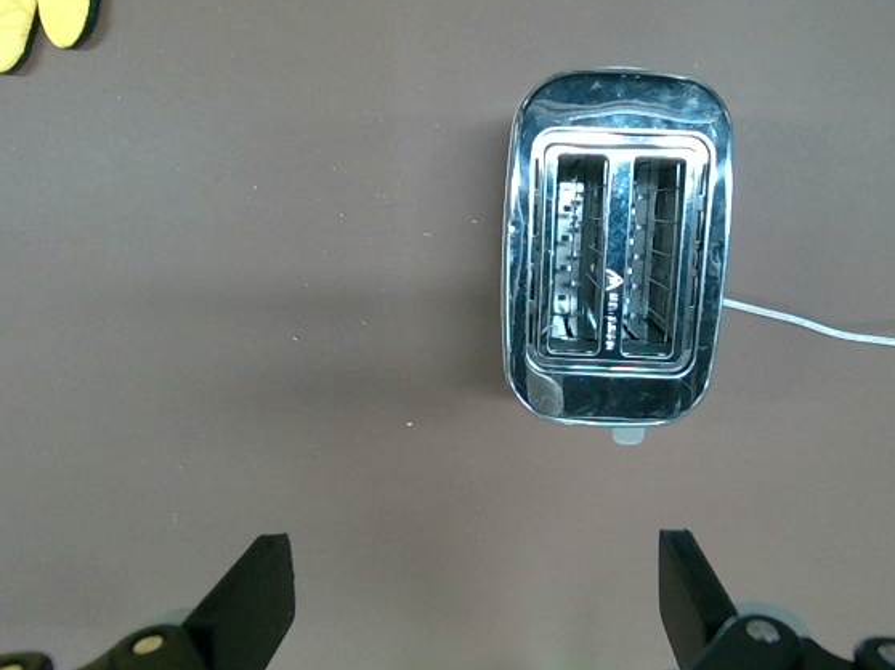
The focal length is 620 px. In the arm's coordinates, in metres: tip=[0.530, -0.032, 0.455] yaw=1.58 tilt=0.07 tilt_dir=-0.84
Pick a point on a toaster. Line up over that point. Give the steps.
Toaster: pixel (618, 173)
Where the gripper would land: (517, 337)
Error right in the picture ≈ 0.068 m
Error up in the picture ≈ 0.113 m
Picture right, in the arm's axes = (cos(yaw), sin(yaw)) = (cos(1.58), sin(1.58)) = (-0.009, 1.000)
Picture up, in the arm's axes = (-sin(yaw), cos(yaw)) = (-1.000, -0.009)
Move = error right × picture right + error up × picture up = 0.068 × (-0.009, 1.000) + 0.113 × (-1.000, -0.009) = (-0.114, 0.067) m
Goal = tip + move = (0.530, -0.032) + (-0.114, 0.067) = (0.416, 0.035) m
Length of the move = √((-0.114)² + 0.067²) = 0.132 m
Lined up already (within 0.02 m)? 0.132 ≥ 0.02, so no
